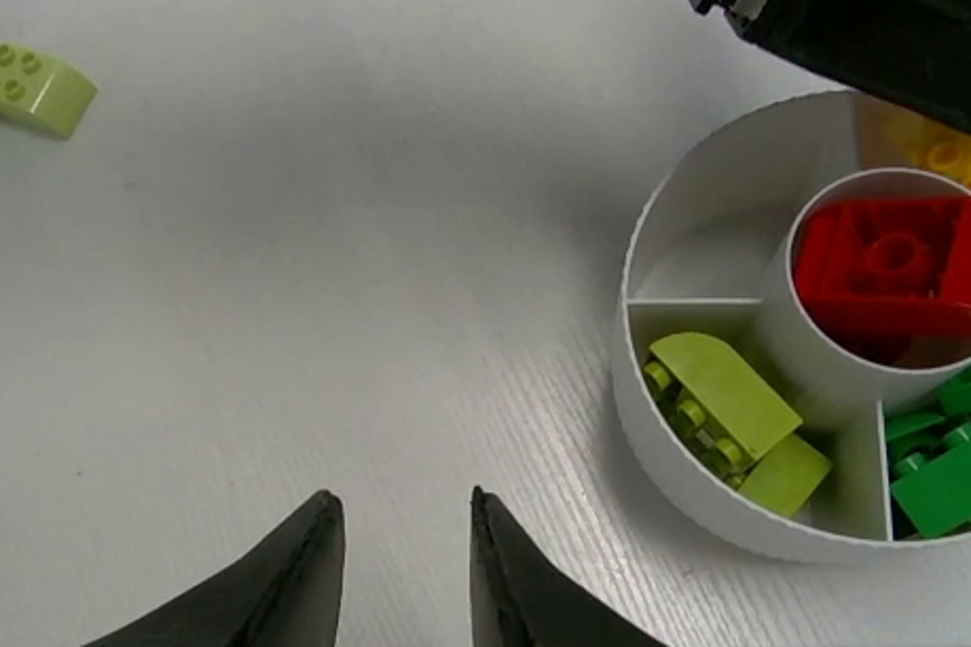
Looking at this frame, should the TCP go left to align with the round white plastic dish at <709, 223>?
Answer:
no
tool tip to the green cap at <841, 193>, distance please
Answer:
green cap not found
